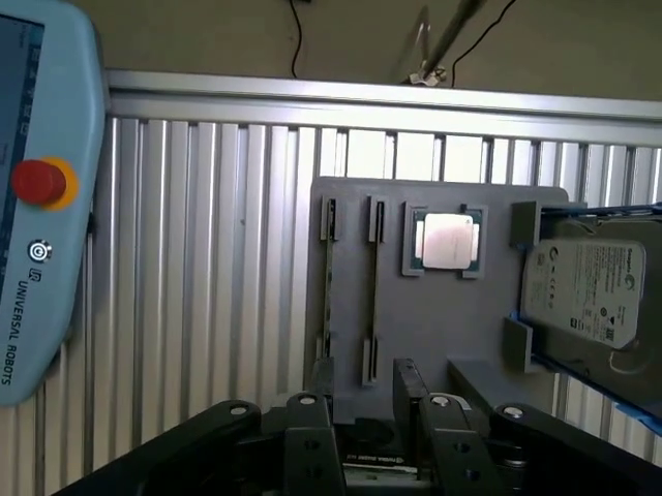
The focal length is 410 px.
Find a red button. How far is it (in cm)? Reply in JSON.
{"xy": [38, 181], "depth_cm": 26.6}
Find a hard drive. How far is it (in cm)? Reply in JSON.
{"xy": [584, 288], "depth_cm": 25.1}
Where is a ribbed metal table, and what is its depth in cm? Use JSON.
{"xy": [207, 310], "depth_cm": 33.6}
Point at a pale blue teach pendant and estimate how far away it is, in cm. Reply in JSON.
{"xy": [40, 207], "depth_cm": 28.4}
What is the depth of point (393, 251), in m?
0.33
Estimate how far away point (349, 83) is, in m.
0.33
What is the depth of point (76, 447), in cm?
33.8
